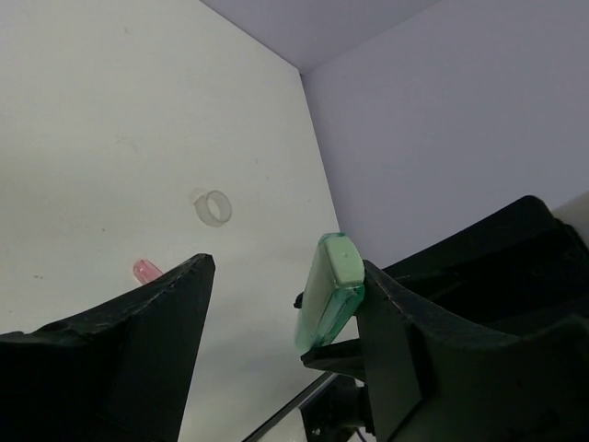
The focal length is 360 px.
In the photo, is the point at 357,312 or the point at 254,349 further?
the point at 254,349

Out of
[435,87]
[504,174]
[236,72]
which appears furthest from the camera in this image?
[435,87]

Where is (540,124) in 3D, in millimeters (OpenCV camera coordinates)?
(488, -197, 709)

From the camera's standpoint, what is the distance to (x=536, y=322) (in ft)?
0.483

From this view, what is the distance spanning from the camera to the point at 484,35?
756 millimetres

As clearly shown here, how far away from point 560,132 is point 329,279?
0.782 m

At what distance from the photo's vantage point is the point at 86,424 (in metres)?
0.068

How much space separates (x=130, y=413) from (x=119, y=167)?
0.380m

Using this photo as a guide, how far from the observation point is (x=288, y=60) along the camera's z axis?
88.9 centimetres

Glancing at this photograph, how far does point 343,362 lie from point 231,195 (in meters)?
0.435

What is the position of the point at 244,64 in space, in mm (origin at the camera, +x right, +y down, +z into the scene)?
(-98, -312, 705)

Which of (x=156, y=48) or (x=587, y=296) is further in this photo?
(x=156, y=48)

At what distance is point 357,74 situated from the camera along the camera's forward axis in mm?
901

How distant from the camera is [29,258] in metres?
0.308

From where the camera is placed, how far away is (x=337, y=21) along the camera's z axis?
30.88 inches

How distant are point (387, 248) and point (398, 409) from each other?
814 mm

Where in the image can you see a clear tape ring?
[213,206]

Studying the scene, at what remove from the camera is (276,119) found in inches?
30.00
